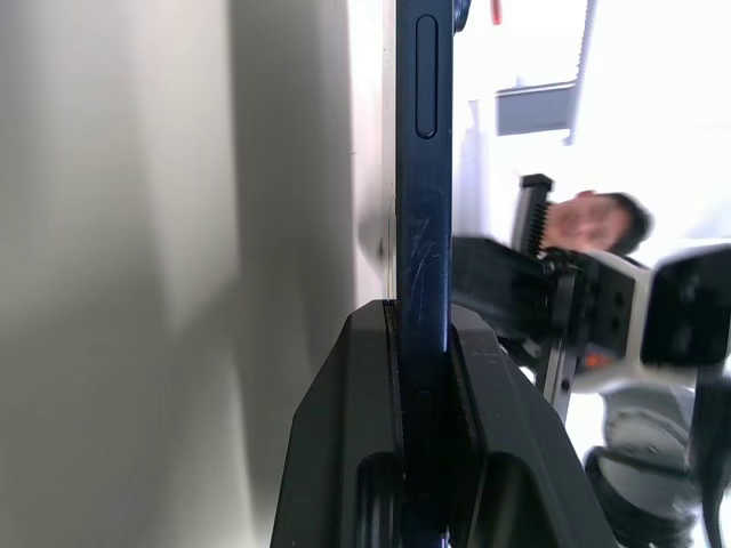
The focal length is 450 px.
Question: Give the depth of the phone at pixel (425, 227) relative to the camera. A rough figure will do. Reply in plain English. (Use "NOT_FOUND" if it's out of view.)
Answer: Estimated at 7 cm.

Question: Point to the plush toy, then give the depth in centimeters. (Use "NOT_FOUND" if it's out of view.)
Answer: NOT_FOUND

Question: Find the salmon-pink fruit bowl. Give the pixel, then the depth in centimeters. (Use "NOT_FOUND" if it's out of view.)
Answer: NOT_FOUND

